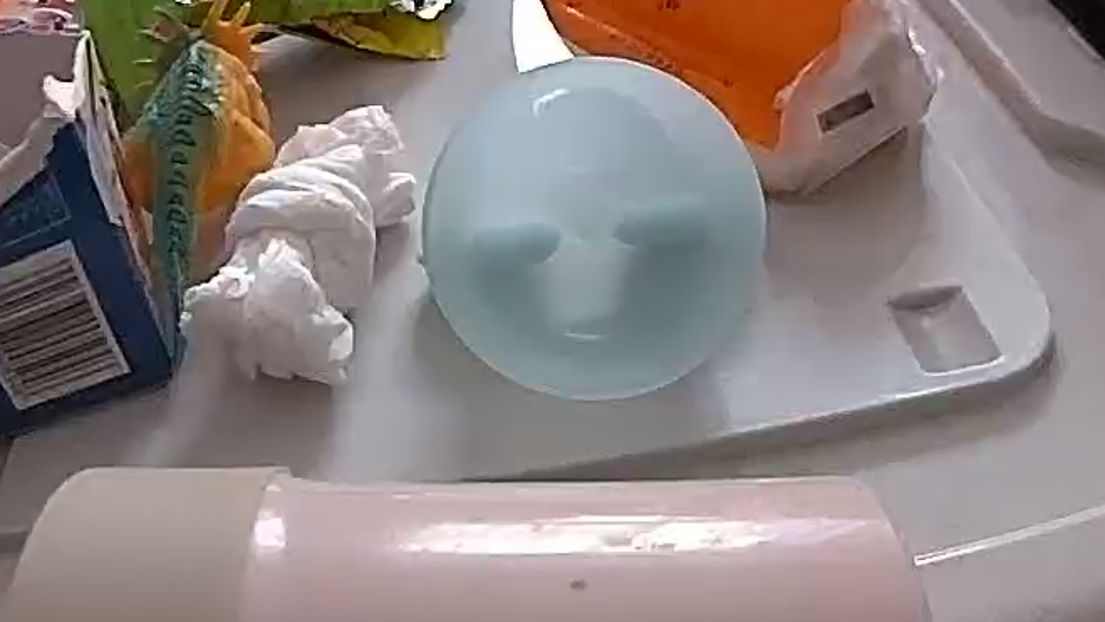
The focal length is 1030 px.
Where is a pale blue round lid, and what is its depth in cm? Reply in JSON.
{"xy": [594, 252], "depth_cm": 18.4}
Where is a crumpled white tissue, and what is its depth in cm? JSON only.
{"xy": [304, 247], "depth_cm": 22.2}
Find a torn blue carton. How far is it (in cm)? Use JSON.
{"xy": [36, 279], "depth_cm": 20.1}
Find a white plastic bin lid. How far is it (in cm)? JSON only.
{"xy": [1102, 465], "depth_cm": 18.2}
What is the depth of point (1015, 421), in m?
0.194
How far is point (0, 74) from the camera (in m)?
0.207
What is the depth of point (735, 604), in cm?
7.7
